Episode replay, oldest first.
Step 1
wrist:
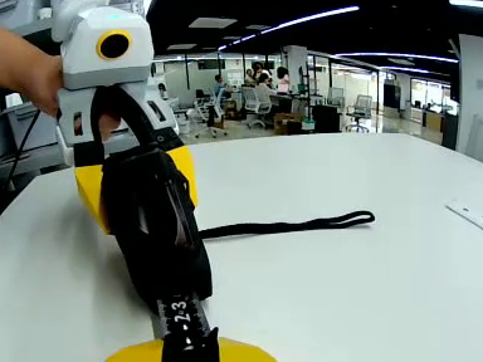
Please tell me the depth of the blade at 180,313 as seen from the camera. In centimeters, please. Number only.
12.3
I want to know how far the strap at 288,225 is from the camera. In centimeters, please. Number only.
23.2
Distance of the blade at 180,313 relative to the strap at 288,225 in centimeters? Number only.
13.4
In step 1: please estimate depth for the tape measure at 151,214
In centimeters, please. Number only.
13.5
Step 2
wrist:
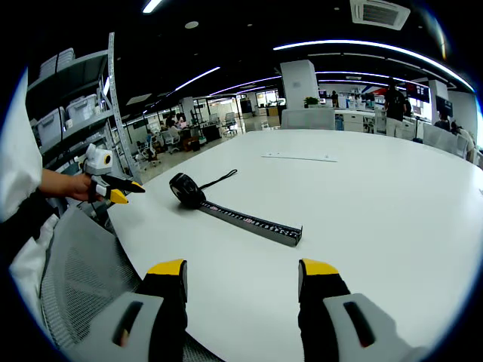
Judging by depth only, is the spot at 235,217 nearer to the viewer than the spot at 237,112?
yep
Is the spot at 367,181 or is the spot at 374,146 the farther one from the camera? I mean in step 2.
spot at 374,146
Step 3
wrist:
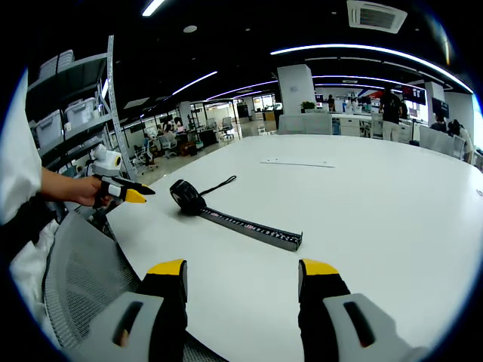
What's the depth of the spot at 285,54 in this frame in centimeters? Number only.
334.6
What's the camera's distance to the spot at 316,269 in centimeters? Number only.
8.4
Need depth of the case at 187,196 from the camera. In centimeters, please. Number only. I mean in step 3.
36.9
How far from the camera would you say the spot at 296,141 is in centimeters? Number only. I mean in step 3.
90.4
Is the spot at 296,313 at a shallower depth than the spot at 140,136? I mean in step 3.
yep
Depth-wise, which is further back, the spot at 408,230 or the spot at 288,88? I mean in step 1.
spot at 288,88
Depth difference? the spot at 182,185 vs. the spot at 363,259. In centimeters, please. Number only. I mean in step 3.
19.0
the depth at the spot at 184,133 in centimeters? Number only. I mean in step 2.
468.5
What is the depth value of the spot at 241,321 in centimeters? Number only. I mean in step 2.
14.2
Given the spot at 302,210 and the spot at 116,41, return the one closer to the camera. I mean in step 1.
spot at 116,41
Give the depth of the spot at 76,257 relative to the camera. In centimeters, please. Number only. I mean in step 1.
18.7
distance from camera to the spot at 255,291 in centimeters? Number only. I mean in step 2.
17.9
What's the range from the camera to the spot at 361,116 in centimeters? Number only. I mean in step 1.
515.3
